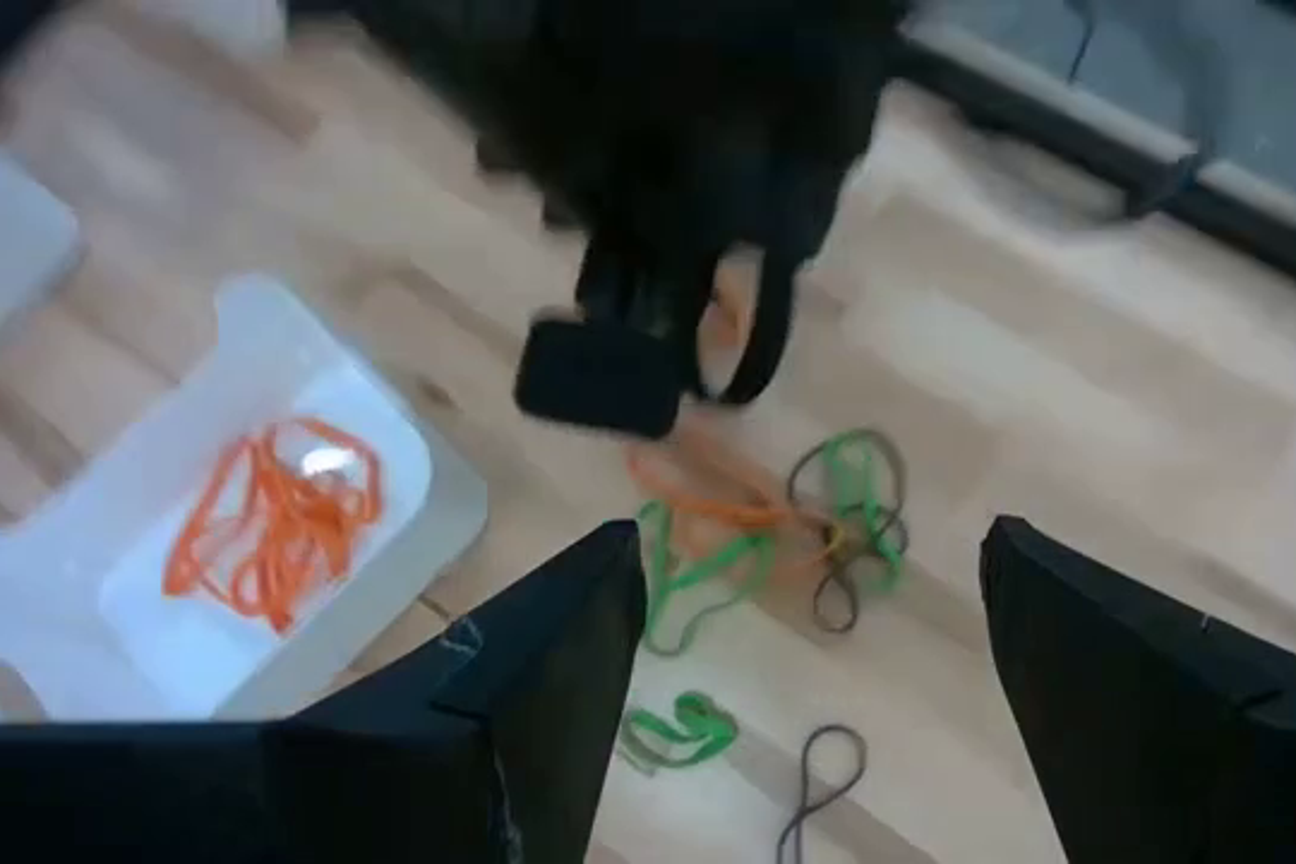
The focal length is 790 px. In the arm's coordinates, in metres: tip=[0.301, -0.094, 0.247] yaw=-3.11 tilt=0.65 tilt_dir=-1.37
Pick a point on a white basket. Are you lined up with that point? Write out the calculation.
White basket: at (123, 651)
Spot straight below the gripper: (850, 624)
Offset right in the image ≈ -0.346 m
Offset up in the image ≈ -0.013 m
Image right, in the arm's axes = (cos(yaw), sin(yaw)) = (cos(-3.11), sin(-3.11)) = (-1.000, -0.032)
Image up, in the arm's axes = (-sin(yaw), cos(yaw)) = (0.032, -1.000)
Move = offset right * image right + offset up * image up = -0.346 * (-1.000, -0.032) + (-0.013) * (0.032, -1.000) = (0.346, 0.024) m
New position = tip + move = (0.301, -0.094) + (0.346, 0.024) = (0.647, -0.070) m
Length of the move = sqrt(0.346^2 + 0.024^2) = 0.347 m
Lined up (within 0.02 m)? 0.347 >= 0.02, so no
